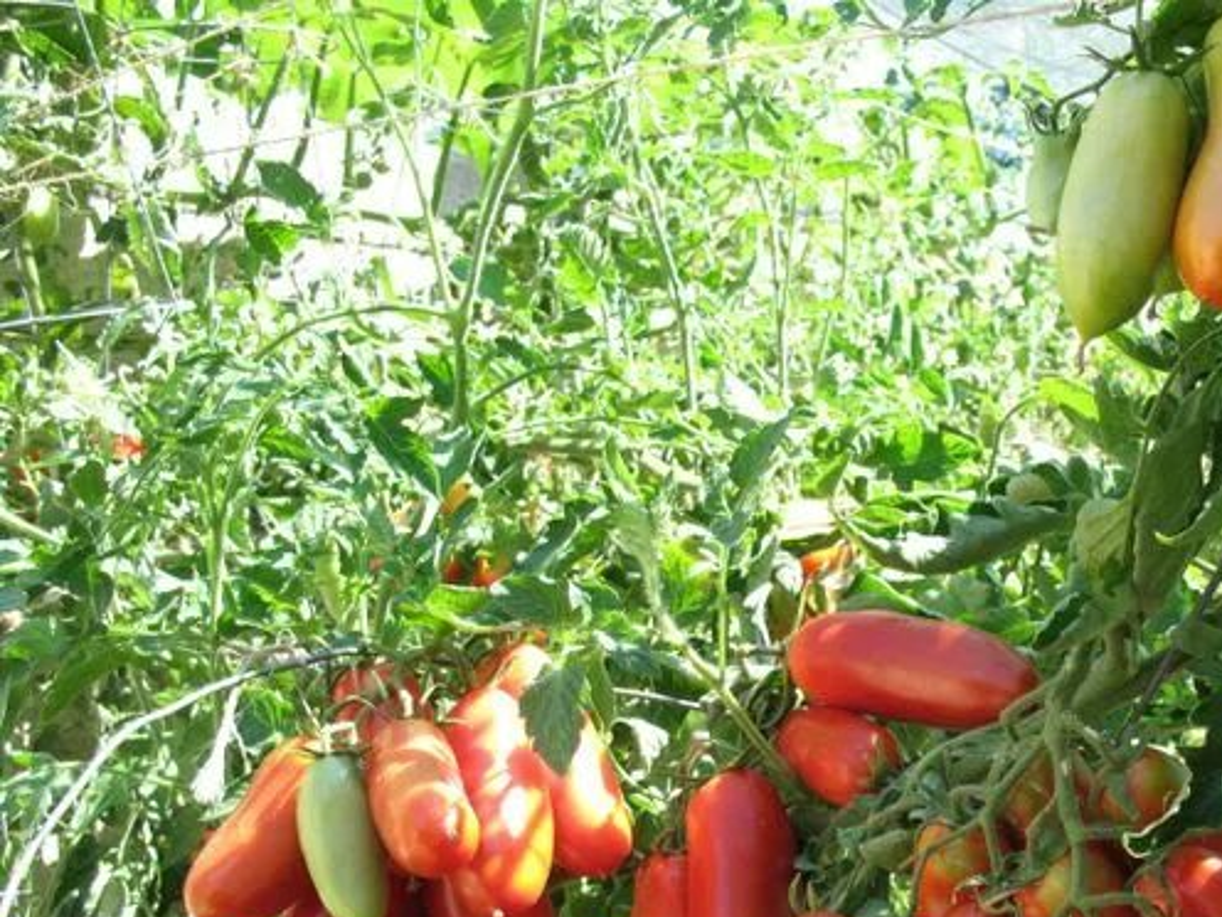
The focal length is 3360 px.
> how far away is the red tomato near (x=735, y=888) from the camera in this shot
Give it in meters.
About 1.32 m from the camera.
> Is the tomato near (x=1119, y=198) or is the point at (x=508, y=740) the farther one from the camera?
Looks like the point at (x=508, y=740).
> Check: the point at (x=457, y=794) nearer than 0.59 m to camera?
no
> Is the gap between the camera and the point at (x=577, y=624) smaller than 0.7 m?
no
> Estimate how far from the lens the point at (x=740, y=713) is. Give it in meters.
Estimated at 1.37 m.
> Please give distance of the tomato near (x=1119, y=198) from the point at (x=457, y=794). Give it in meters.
Approximately 0.37 m.
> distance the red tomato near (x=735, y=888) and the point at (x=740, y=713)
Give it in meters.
Straight line: 0.08 m.
